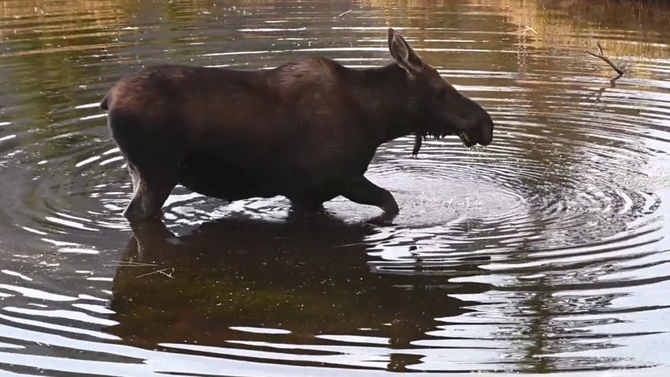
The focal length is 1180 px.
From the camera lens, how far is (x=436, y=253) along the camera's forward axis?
8201 millimetres

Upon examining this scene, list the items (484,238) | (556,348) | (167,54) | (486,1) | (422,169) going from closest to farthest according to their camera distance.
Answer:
(556,348) → (484,238) → (422,169) → (167,54) → (486,1)

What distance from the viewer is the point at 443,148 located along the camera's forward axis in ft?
35.7

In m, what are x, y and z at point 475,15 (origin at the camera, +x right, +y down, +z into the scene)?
(2.10, -2.60, 17.58)

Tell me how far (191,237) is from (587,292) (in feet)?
9.58

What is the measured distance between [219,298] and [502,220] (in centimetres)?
245

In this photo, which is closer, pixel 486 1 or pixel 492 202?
pixel 492 202

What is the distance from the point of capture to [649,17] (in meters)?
17.8

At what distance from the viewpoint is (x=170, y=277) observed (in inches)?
308

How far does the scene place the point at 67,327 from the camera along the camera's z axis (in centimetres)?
693

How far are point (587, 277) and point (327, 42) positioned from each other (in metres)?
8.21

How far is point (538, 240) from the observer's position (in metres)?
8.36

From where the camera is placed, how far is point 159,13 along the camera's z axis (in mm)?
17535

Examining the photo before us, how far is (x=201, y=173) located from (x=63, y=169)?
181 cm

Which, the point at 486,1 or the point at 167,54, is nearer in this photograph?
the point at 167,54

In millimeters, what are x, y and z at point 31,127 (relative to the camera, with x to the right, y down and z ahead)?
(-2899, -584, 11268)

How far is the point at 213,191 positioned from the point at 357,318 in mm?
2236

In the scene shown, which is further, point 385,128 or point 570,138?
point 570,138

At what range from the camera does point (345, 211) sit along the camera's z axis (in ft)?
30.7

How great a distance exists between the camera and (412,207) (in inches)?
362

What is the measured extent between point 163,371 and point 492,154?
5.11 metres

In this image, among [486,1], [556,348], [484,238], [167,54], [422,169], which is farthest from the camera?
[486,1]

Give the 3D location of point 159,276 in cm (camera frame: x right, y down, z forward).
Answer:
(-117, 58, 785)
